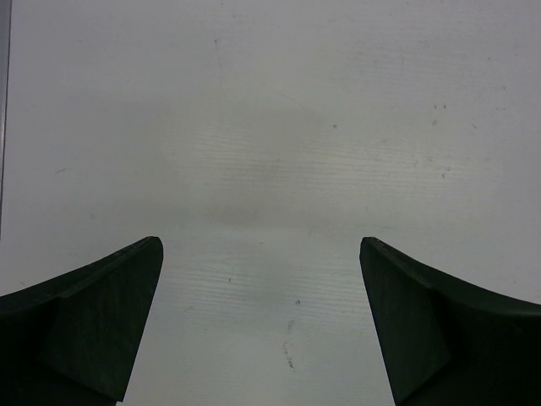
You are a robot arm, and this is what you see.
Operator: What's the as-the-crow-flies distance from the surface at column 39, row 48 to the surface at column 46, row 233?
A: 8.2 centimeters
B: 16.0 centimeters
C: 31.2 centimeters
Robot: B
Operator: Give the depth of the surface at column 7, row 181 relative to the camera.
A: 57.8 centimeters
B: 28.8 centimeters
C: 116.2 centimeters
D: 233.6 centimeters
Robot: B
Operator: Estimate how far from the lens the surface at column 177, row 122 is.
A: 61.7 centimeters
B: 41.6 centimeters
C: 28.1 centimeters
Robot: C
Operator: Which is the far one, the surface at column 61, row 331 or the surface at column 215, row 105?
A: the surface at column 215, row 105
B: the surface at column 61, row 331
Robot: A
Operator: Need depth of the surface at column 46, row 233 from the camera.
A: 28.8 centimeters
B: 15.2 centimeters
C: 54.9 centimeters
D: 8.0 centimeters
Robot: A
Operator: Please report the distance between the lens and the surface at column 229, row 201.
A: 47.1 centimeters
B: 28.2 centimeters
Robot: B
